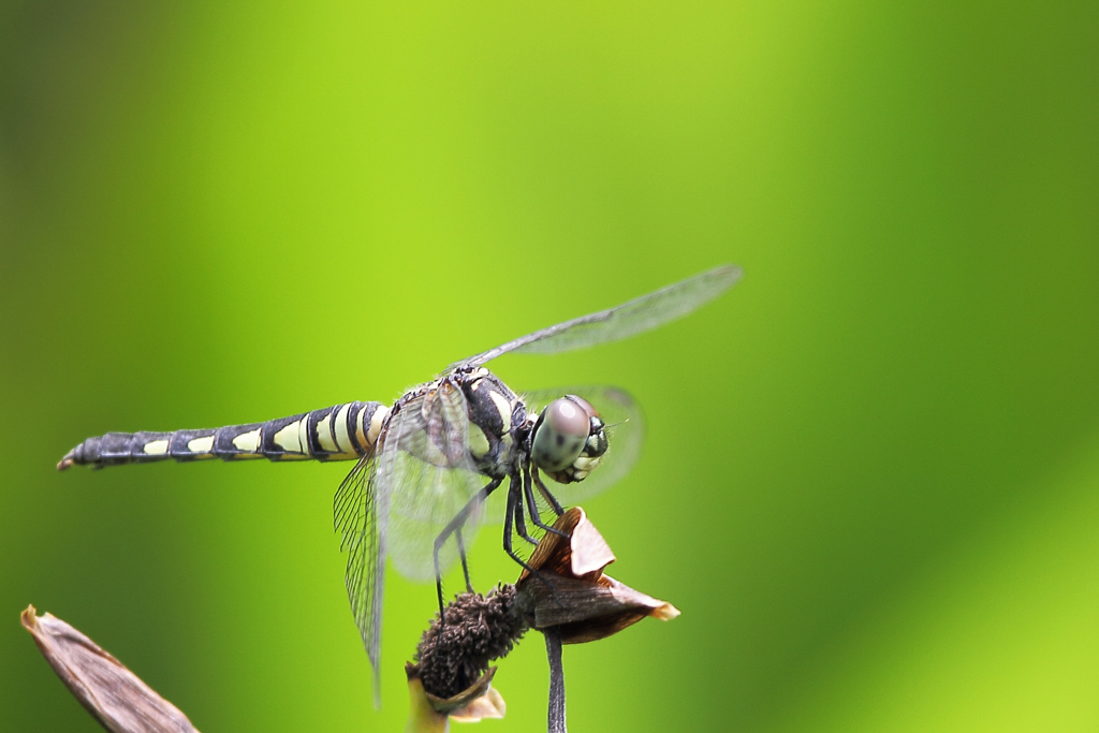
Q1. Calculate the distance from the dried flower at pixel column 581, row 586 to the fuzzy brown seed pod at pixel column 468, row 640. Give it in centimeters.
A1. 0.6 cm

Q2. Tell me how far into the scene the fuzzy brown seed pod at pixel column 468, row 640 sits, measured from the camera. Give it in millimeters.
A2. 58 mm

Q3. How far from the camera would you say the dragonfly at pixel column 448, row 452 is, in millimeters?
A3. 73 mm

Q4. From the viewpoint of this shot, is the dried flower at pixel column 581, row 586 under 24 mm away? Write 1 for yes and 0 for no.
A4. 0

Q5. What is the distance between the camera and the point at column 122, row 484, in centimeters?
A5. 8.7 cm

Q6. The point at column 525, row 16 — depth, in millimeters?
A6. 88 mm

